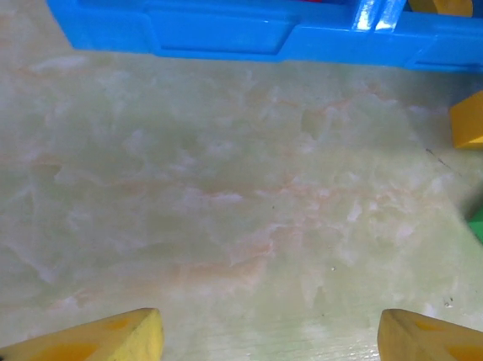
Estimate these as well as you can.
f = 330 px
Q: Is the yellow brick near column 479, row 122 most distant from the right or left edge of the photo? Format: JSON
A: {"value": "left"}
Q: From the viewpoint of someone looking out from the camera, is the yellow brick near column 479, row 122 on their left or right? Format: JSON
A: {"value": "right"}
